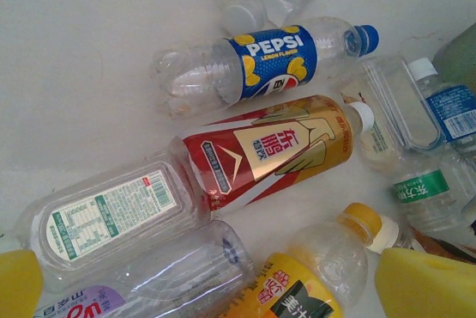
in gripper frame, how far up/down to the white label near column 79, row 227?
The up/down offset of the white label near column 79, row 227 from the tool axis, in gripper coordinates, is 2.4 in down.
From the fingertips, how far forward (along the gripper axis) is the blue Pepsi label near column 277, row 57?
That'd be 8.4 in.
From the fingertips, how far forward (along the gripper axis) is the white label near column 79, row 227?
That'd be 3.5 in.
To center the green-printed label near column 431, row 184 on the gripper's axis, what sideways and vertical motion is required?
Shift 7.7 in to the right and 3.5 in down.
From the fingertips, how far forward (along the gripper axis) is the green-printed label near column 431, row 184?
That'd be 7.0 in.
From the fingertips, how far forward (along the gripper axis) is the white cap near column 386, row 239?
That'd be 6.0 in.
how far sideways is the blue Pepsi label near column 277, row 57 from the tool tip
My estimate is 2.3 in to the right.
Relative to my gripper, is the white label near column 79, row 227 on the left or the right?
Left, judging by the image.
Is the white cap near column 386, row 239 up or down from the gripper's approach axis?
In the gripper's frame, pointing straight at the white cap near column 386, row 239 requires the gripper to move down.
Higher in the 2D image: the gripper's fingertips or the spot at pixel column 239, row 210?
The spot at pixel column 239, row 210 is higher in the 2D image.
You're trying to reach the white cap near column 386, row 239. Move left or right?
Confirmed: right.
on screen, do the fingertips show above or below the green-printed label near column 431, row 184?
In the photo, the fingertips are below the green-printed label near column 431, row 184.
